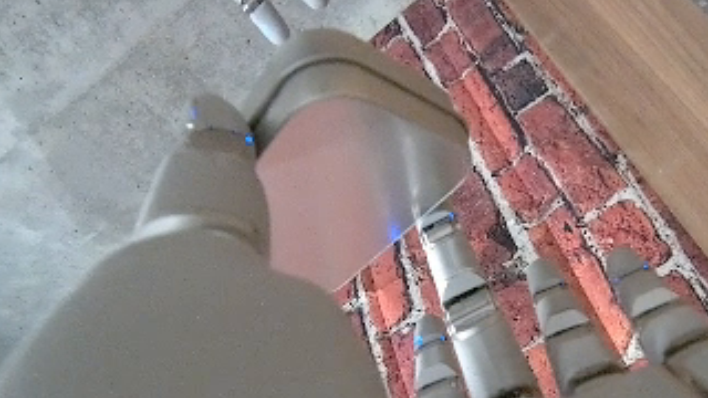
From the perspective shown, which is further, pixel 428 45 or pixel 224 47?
pixel 224 47

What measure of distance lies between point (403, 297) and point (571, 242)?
0.204 m

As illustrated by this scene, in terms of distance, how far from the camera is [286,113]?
0.391 feet

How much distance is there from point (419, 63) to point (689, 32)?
55.2 cm

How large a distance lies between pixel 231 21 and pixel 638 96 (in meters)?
0.698

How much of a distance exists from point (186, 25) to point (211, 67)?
0.234ft

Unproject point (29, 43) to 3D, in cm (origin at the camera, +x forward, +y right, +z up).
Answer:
(87.2, -46.1, 19.8)

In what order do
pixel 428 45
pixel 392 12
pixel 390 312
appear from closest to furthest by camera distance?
pixel 390 312
pixel 428 45
pixel 392 12

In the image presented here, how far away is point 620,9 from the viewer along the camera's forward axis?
1.233ft

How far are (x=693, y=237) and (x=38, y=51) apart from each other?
3.061 feet

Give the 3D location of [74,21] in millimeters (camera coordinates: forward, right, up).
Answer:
(869, -398, 230)

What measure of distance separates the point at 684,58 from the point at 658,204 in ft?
0.670

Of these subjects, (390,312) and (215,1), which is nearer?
(390,312)

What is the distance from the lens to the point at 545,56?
0.669 meters

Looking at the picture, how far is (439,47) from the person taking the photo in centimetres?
81.6

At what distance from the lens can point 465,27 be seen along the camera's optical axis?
798 mm

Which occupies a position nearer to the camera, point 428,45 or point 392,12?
point 428,45

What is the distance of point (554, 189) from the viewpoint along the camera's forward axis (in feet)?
1.812

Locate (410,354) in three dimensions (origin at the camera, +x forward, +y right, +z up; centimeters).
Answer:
(53.5, 6.4, -16.2)

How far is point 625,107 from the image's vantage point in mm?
449

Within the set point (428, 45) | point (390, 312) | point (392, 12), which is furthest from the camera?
point (392, 12)

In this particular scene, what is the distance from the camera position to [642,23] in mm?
348

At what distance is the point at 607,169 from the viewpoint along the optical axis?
0.520 m
